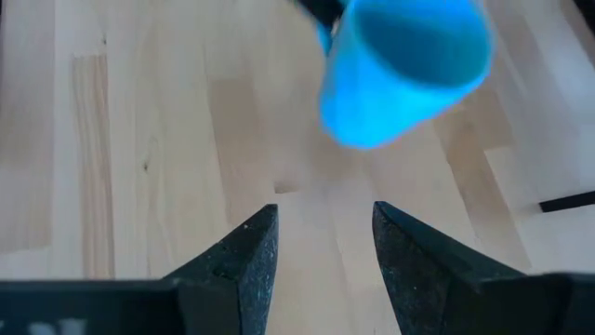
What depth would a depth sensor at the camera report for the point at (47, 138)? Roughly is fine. 0.27 m
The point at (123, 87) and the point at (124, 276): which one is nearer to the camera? the point at (124, 276)
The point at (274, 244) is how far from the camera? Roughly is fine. 0.09 m
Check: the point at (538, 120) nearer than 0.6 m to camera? yes
